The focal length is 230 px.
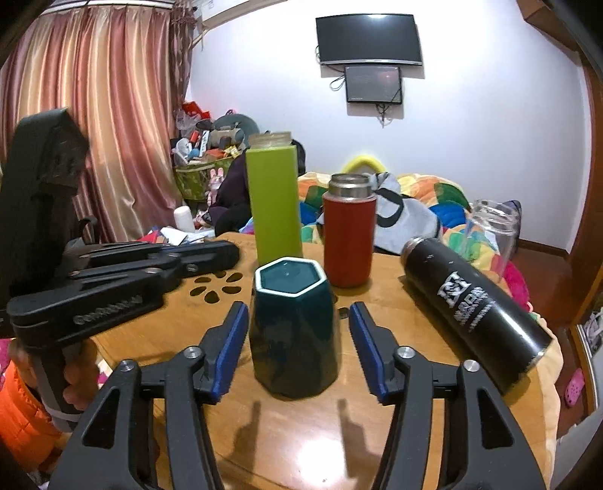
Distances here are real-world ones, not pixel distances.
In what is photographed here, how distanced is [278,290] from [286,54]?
2.000m

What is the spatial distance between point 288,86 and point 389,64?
801 millimetres

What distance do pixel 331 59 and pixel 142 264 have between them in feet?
5.963

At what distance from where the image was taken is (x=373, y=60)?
1136mm

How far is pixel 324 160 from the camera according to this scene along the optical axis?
1.749 meters

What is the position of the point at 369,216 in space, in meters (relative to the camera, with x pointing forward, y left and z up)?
(0.232, -0.076, 0.035)

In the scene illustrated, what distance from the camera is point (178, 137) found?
5.948 feet

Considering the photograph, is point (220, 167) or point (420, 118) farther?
point (220, 167)

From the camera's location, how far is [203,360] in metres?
0.072

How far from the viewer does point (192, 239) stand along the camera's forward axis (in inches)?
34.25

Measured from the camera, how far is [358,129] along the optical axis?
4.969ft

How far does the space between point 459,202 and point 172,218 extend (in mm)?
1973

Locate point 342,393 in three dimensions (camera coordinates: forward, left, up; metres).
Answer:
(0.151, -0.035, -0.109)

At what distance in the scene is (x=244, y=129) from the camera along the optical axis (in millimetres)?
1717

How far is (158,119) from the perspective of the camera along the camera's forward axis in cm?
152.1

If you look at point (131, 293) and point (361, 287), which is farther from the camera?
point (361, 287)

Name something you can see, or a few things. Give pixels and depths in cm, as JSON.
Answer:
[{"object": "cup", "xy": [294, 332], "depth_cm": 12.9}, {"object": "desk", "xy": [367, 424], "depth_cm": 12.4}]

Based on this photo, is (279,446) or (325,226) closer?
(279,446)
